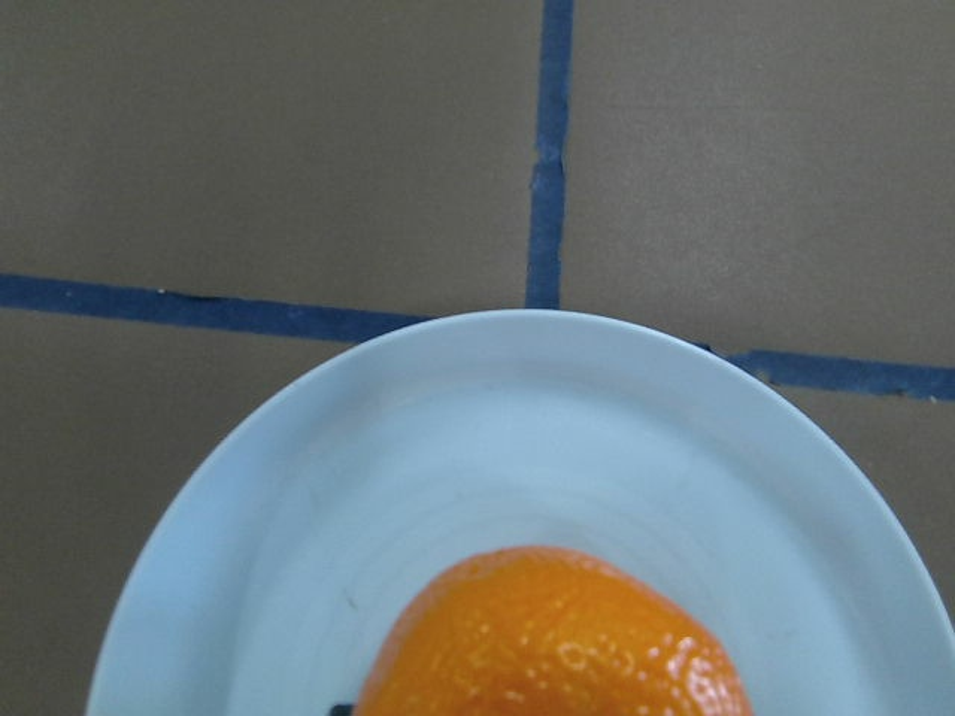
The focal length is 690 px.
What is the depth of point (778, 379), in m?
0.196
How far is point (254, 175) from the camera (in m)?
0.209
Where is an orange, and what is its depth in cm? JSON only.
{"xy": [552, 643], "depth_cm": 14.8}
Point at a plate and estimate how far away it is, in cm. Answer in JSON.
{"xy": [523, 416], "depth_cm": 18.6}
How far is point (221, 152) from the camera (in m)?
0.211
